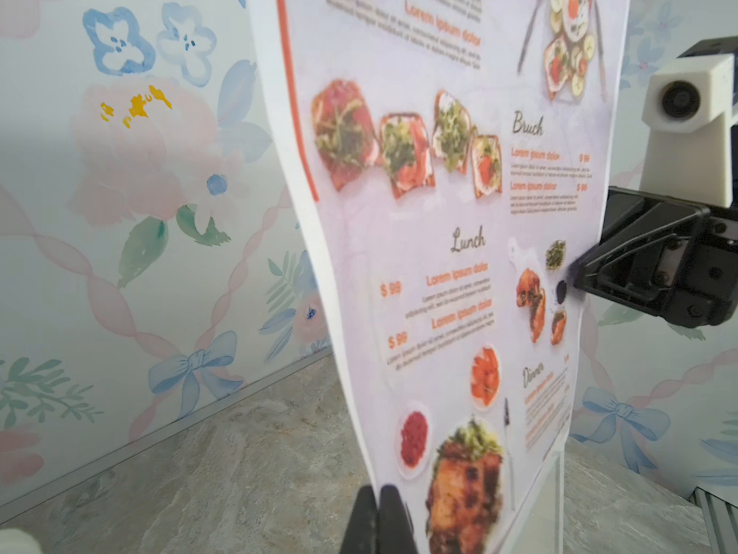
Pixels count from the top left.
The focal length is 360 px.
[request] Okay, point column 202, row 345 versus point column 60, row 121: which one's closer to the camera?
[reply] Of point column 202, row 345 and point column 60, row 121, nearest the camera position is point column 60, row 121.
[request] How much further from the lens than point column 432, row 517 is point column 583, row 519? No need to be exact.
[reply] Point column 583, row 519 sits deeper in the scene than point column 432, row 517, by 42 cm.
[request] Of the two, point column 672, row 275 and point column 665, row 536, which one is farther back?
[reply] When point column 672, row 275 and point column 665, row 536 are compared by camera distance, the farther is point column 665, row 536.
[request] Need depth of point column 565, row 432 from the camera. No need to be exact.
[reply] From the viewpoint of this photo, point column 565, row 432 is 22 cm away.
[request] What's the spatial distance between point column 583, row 519 and point column 60, row 121? No need to be exact.
[reply] distance from point column 583, row 519 to point column 60, row 121 is roughly 81 cm
[request] Now find how far point column 432, row 517 is from point column 665, row 536. No need to be exact.
[reply] The direct distance between point column 665, row 536 and point column 432, row 517 works out to 68 cm.
[request] Estimate how far point column 565, row 432 lies from point column 672, row 275 in the physical scene. No need to be exact.
[reply] Measured in 3D, the distance from point column 672, row 275 to point column 565, row 432 is 11 cm.
